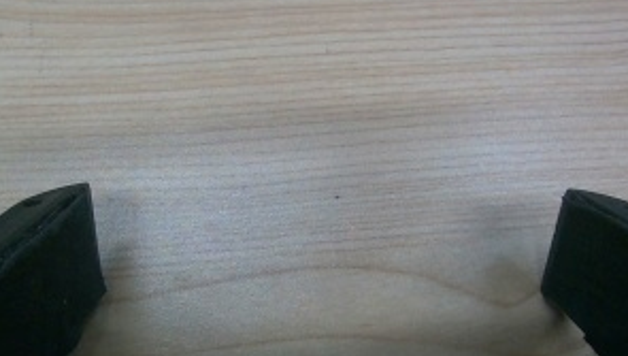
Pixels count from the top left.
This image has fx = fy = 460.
The distance from the camera to the surface at (367,160) is 5 in.
The camera is separated from the surface at (284,344) by 4 in.
The 3D distance between the surface at (458,342) and the surface at (367,160) comes to 2 in.
